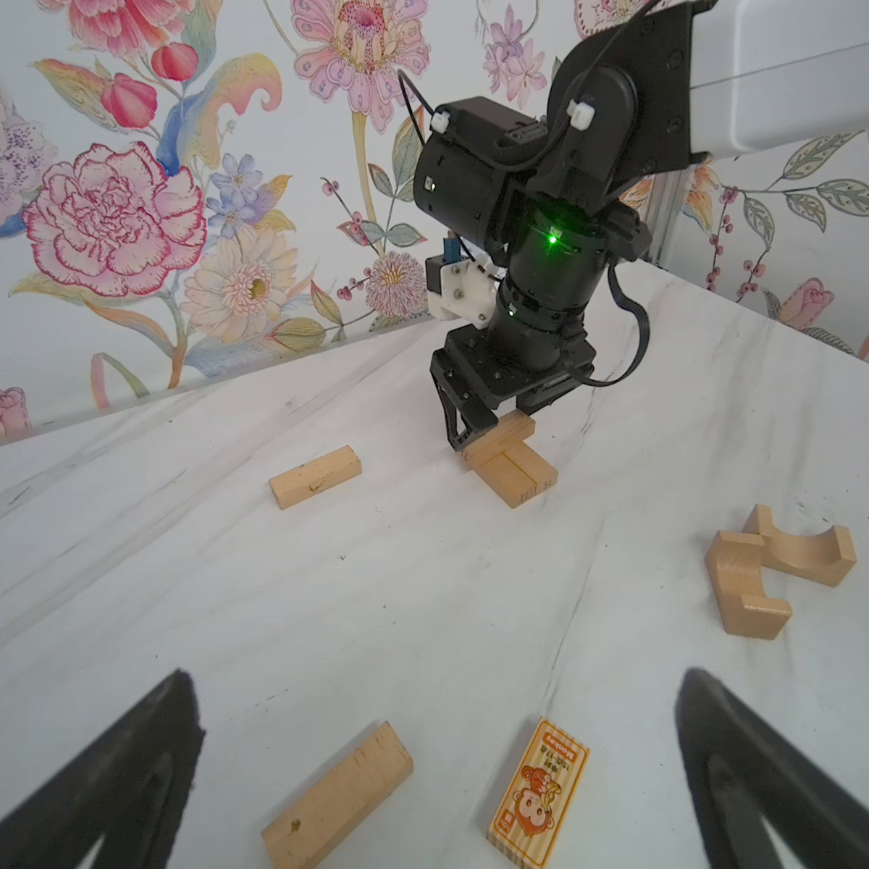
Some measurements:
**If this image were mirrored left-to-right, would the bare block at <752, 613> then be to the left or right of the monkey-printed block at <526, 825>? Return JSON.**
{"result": "left"}

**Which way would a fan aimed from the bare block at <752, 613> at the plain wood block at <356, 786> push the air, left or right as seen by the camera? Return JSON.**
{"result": "left"}

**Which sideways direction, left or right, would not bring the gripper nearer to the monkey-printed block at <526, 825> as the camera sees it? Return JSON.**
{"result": "left"}

